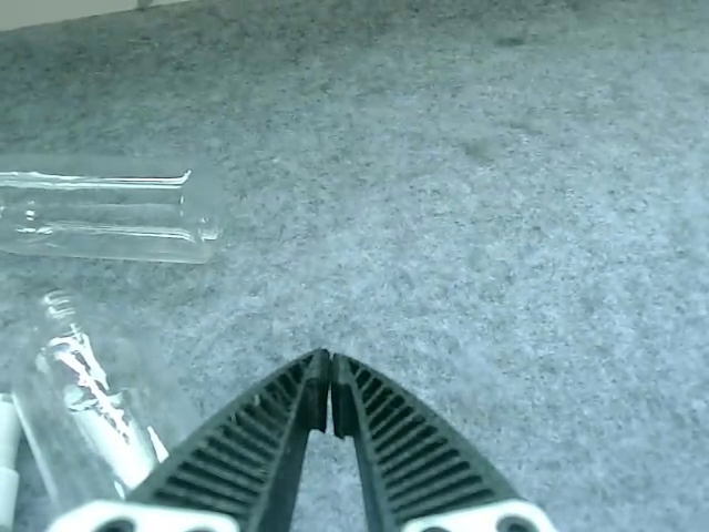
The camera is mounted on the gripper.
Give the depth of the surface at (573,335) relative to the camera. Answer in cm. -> 18.7 centimetres.
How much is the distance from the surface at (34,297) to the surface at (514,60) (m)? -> 0.280 metres.
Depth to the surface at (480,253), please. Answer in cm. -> 21.2 centimetres.
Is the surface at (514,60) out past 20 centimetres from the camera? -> Yep.
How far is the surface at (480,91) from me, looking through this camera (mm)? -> 284 millimetres.
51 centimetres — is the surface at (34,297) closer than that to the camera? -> Yep.
